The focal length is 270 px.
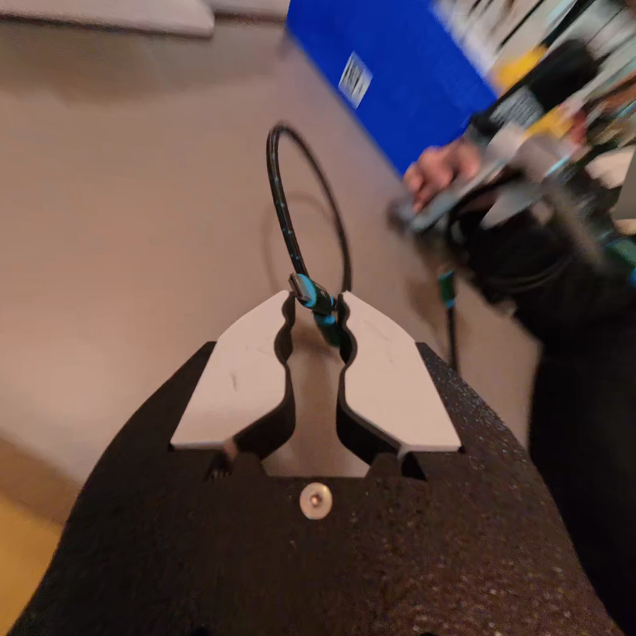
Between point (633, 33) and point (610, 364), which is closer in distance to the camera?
point (610, 364)

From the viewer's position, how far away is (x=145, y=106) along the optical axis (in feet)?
0.70

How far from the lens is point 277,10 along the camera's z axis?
0.37 m

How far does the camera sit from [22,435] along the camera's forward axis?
121mm

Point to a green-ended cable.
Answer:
(447, 289)

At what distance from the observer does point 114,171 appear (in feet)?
0.60

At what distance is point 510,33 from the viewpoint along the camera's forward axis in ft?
8.97

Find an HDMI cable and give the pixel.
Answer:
(285, 213)

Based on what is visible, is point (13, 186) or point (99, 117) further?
point (99, 117)

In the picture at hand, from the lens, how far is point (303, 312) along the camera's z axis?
0.22m

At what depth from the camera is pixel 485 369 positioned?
0.31 meters

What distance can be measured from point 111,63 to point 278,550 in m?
0.33

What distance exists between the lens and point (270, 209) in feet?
0.78

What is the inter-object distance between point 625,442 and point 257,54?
1.795 ft

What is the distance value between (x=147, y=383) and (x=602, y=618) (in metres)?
0.18

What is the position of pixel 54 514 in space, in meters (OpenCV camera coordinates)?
(-0.117, 0.087, 0.118)

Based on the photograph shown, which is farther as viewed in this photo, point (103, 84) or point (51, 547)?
point (103, 84)

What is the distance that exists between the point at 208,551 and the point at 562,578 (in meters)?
0.06

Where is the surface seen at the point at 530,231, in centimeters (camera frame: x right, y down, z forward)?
(25.7, -10.4, 32.2)

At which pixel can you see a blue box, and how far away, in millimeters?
[396,86], 318 millimeters
